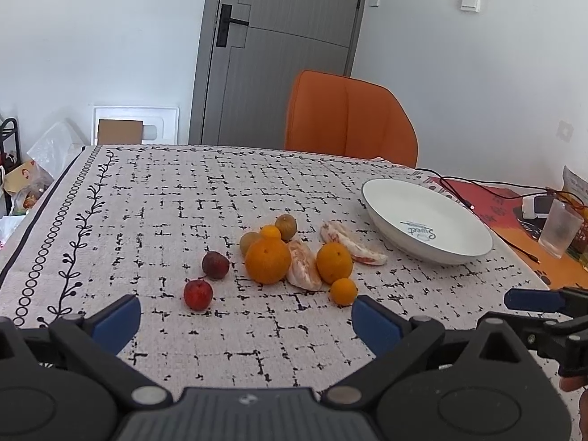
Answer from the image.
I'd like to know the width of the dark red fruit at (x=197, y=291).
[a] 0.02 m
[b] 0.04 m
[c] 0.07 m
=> [a]
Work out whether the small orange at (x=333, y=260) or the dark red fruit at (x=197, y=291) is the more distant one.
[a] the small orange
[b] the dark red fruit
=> [a]
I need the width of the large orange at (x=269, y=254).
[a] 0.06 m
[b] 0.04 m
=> [b]
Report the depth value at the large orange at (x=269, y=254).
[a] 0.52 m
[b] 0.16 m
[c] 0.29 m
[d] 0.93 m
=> [c]
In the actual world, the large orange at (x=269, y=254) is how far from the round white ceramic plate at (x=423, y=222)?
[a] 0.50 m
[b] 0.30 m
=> [b]
